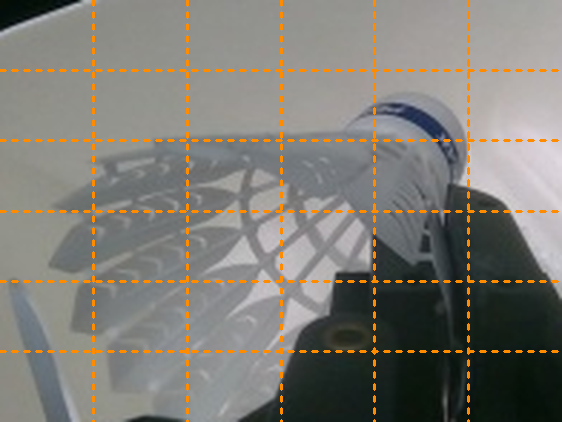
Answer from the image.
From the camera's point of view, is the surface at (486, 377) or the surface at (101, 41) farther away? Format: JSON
{"answer": "surface at (101, 41)"}
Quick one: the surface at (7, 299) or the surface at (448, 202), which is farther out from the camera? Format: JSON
{"answer": "surface at (7, 299)"}
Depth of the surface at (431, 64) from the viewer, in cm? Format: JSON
{"answer_cm": 27.9}
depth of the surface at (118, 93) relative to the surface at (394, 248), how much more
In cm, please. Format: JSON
{"answer_cm": 12.6}
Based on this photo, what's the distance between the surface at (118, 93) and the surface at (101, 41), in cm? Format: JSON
{"answer_cm": 2.2}
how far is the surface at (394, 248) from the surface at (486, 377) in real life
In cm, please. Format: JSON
{"answer_cm": 2.4}
